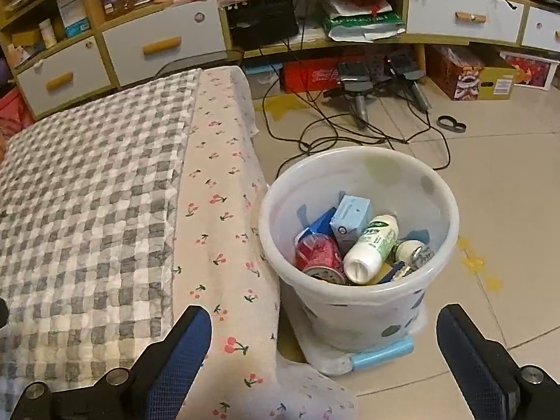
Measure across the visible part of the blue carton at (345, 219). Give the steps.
Actual span ≈ 3.9 cm
Endpoints: (335, 213), (363, 230)
Span in pixels = √((363 − 335)² + (230 − 213)²) = 33 px
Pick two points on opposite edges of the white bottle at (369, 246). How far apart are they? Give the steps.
Actual span ≈ 3.4 cm
Endpoints: (358, 238), (385, 258)
Span in pixels = √((385 − 358)² + (258 − 238)²) = 34 px
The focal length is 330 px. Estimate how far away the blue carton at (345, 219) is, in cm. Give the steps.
Depth = focal length × actual span ÷ span in pixels = 330 × 3.9 ÷ 33 = 39.0 cm
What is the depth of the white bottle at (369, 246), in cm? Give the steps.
Depth = focal length × actual span ÷ span in pixels = 330 × 3.4 ÷ 34 = 33.0 cm
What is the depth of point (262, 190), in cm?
37.6
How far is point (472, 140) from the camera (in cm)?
86.1
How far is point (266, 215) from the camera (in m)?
0.302
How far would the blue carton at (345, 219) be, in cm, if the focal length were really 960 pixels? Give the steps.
Depth = focal length × actual span ÷ span in pixels = 960 × 3.9 ÷ 33 = 113.5 cm
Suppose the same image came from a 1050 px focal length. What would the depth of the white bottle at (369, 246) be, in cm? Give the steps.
Depth = focal length × actual span ÷ span in pixels = 1050 × 3.4 ÷ 34 = 105.0 cm
